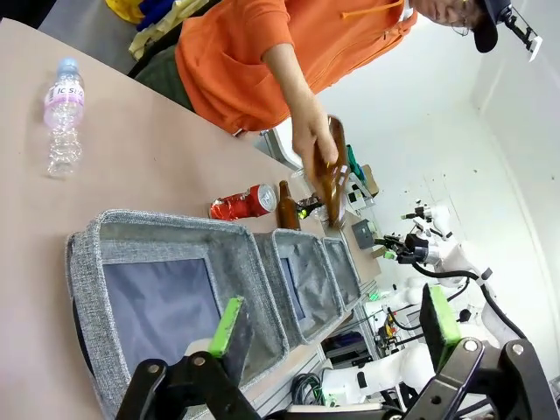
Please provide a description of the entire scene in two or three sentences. A person in an orange hooded top and a dark cap reaches over a table and holds a brown bottle. A clear plastic bottle, a red can and a row of grey fabric bins are on the table. White robotic equipment and cables stand in the background, and the gripper's jaws with green tips are visible at the bottom edge.
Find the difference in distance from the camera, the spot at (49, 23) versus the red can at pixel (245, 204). 0.64 meters
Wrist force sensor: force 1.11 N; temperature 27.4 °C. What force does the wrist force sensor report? The wrist force sensor reports a force of 1.11 N.
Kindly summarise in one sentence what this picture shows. The picture shows a person in orange handling a brown bottle at a table with grey fabric bins, viewed from a camera near a gripper.
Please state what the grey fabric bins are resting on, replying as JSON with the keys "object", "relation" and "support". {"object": "grey fabric bins", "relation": "on", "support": "table"}
